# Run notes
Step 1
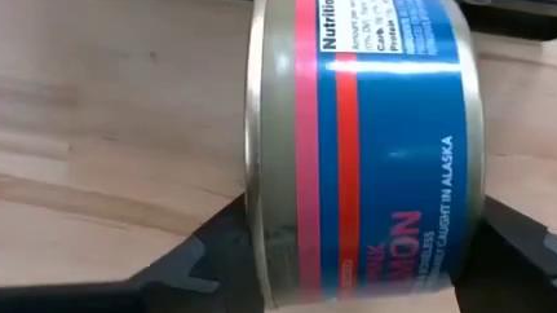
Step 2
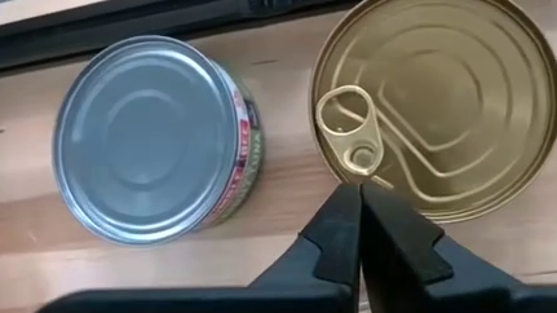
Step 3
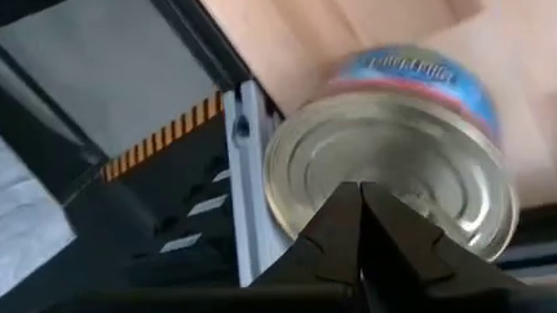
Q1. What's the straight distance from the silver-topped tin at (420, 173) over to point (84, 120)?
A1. About 160.9 cm.

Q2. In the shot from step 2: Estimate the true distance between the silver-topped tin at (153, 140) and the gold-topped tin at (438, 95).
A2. About 11.4 cm.

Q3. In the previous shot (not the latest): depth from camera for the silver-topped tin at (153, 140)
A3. About 17.7 cm.

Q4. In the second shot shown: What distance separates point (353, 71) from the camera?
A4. About 15.2 cm.

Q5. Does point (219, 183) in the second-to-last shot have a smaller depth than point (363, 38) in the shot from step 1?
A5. Nope.

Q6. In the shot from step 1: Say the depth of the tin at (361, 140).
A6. About 7.3 cm.

